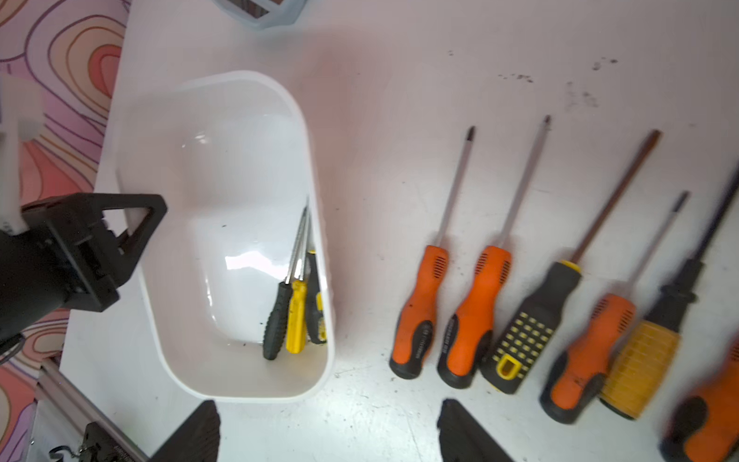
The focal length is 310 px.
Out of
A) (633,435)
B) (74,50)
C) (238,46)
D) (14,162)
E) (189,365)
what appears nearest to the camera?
(14,162)

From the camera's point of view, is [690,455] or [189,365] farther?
[189,365]

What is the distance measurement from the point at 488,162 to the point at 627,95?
0.311 feet

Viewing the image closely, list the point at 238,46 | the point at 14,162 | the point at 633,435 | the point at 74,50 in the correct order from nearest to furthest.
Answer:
the point at 14,162
the point at 633,435
the point at 238,46
the point at 74,50

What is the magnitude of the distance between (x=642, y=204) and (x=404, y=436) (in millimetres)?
237

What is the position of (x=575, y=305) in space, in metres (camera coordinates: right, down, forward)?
(0.143, 0.049, 0.236)

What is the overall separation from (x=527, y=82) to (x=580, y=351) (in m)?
0.189

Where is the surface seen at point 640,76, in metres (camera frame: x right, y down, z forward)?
(0.185, -0.099, 0.241)

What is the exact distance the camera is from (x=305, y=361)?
0.935ft

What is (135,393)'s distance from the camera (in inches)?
16.03

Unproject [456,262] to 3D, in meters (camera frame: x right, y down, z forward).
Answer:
(0.071, 0.025, 0.270)

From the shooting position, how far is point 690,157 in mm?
226

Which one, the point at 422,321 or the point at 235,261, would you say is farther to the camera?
the point at 235,261

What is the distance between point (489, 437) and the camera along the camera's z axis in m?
0.079

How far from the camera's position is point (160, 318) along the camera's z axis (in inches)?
10.61

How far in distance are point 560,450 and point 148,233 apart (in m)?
0.344

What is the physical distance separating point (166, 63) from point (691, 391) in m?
0.661

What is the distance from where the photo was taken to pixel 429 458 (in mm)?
259

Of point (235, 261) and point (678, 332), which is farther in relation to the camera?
point (235, 261)

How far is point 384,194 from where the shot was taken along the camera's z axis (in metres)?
0.300

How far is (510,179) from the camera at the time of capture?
263mm

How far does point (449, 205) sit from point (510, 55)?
12.3 centimetres

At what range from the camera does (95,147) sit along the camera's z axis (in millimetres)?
579
